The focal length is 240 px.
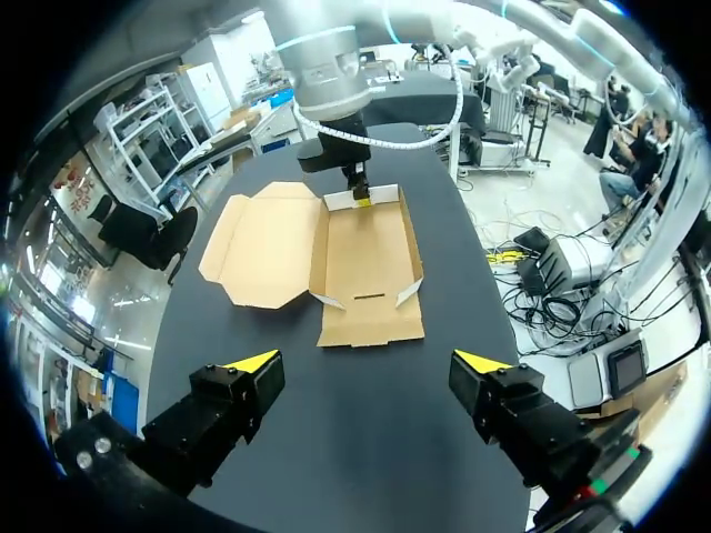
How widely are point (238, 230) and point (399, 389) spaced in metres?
0.344

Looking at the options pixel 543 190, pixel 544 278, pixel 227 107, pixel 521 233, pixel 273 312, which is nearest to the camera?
pixel 273 312

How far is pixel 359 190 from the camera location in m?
0.391

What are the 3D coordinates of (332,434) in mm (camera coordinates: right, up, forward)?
(-42, -202, 243)

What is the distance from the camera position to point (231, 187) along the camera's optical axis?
67.1 cm

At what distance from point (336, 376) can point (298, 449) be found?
11.8cm

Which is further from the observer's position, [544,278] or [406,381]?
[544,278]

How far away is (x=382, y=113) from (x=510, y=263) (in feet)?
3.407

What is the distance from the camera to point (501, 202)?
1408 mm

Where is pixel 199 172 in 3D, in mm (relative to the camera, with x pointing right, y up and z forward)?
(-2438, 1496, 2540)

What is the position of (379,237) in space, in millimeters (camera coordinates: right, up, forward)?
(23, 65, 402)

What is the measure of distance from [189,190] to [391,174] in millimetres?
1784

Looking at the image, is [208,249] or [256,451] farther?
[208,249]

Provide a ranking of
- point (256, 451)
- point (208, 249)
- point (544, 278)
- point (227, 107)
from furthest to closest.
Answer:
1. point (227, 107)
2. point (544, 278)
3. point (208, 249)
4. point (256, 451)

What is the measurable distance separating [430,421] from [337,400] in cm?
12.0

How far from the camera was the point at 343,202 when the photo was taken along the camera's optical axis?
1.449 feet

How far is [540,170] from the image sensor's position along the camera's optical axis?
61.71 inches

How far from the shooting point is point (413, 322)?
306mm

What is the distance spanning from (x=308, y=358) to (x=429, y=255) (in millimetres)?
242

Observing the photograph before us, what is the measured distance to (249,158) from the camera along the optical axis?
1.777m

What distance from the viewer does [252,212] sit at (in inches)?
14.65

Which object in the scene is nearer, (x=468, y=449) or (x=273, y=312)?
(x=468, y=449)

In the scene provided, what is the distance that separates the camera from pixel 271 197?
0.401 meters
